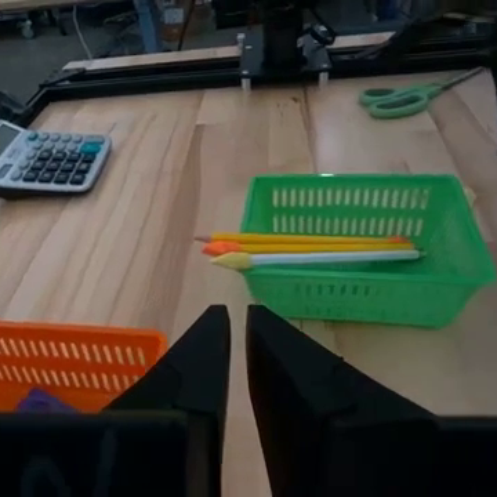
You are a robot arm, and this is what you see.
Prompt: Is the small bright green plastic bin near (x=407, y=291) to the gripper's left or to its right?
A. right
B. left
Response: A. right

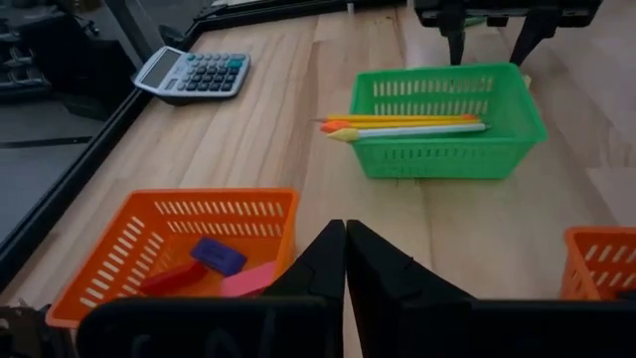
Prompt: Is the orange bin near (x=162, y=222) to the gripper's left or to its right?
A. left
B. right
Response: A. left

